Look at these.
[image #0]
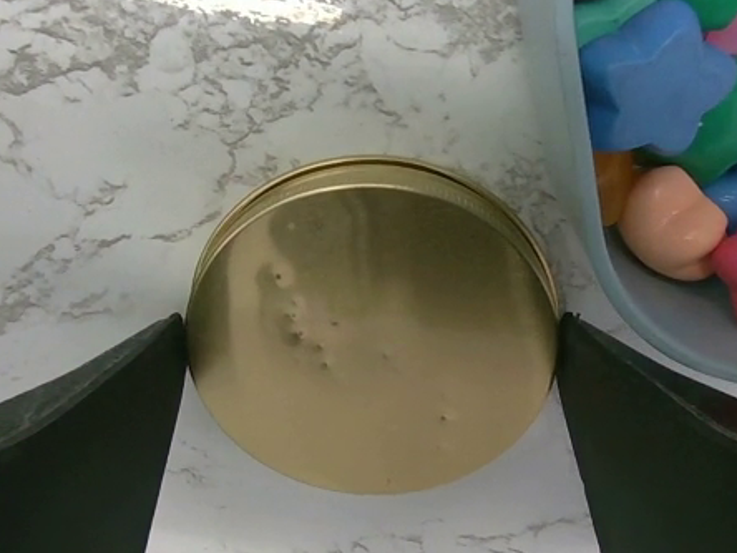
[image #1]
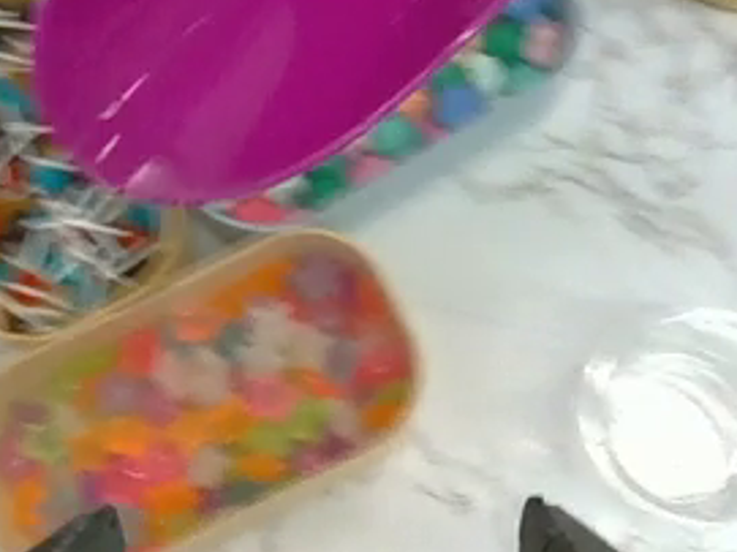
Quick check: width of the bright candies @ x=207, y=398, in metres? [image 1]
Somewhere near 0.087 metres.
